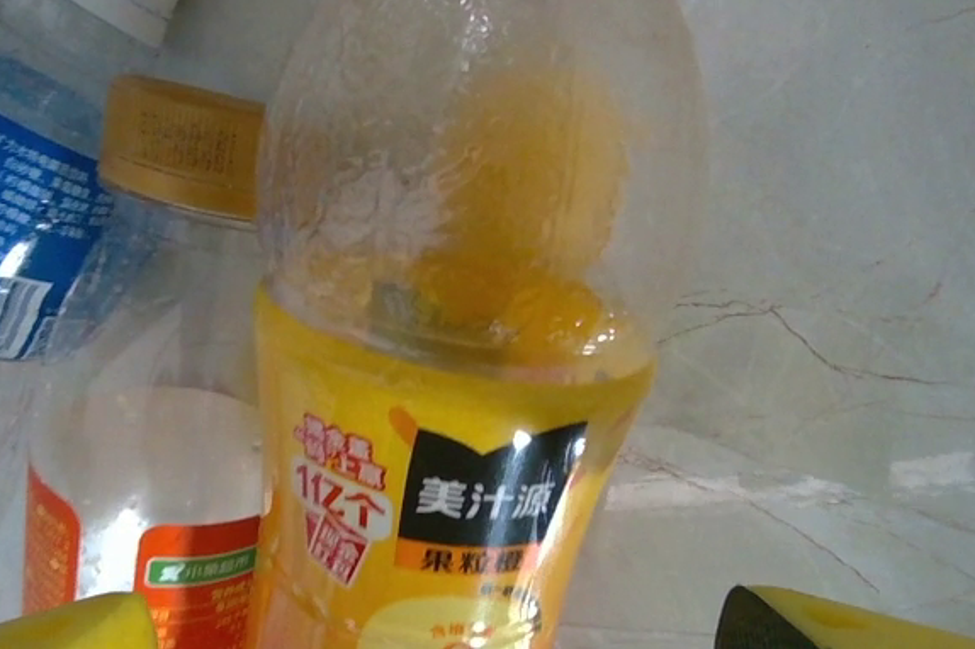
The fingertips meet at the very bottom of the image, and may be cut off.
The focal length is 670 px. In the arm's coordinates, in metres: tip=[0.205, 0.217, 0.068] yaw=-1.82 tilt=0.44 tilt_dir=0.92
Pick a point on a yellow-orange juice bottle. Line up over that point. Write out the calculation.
Yellow-orange juice bottle: at (450, 524)
Where the gripper would land: (440, 616)
Offset right in the image ≈ 0.002 m
Offset up in the image ≈ 0.015 m
Image right, in the arm's axes = (cos(yaw), sin(yaw)) = (cos(-1.82), sin(-1.82)) = (-0.247, -0.969)
Image up, in the arm's axes = (-sin(yaw), cos(yaw)) = (0.969, -0.247)
Move = offset right × image right + offset up × image up = 0.002 × (-0.247, -0.969) + 0.015 × (0.969, -0.247) = (0.014, -0.006) m
New position = tip + move = (0.205, 0.217) + (0.014, -0.006) = (0.219, 0.211) m
Distance to move = √(0.014² + (-0.006)²) = 0.015 m
Lined up before the move (within 0.02 m)? 0.015 < 0.02, so yes
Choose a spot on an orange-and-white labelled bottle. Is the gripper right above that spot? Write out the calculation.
Orange-and-white labelled bottle: at (162, 558)
Where the gripper would land: (440, 616)
Offset right in the image ≈ -0.058 m
Offset up in the image ≈ -0.008 m (measured in the arm's xy plane; from this camera angle, the point appears above the landing spot)
Image right, in the arm's axes = (cos(yaw), sin(yaw)) = (cos(-1.82), sin(-1.82)) = (-0.247, -0.969)
Image up, in the arm's axes = (-sin(yaw), cos(yaw)) = (0.969, -0.247)
Move = offset right × image right + offset up × image up = -0.058 × (-0.247, -0.969) + (-0.008) × (0.969, -0.247) = (0.007, 0.058) m
New position = tip + move = (0.205, 0.217) + (0.007, 0.058) = (0.212, 0.275) m
Distance to move = √(0.007² + 0.058²) = 0.058 m
Lined up (within 0.02 m)? 0.058 ≥ 0.02, so no
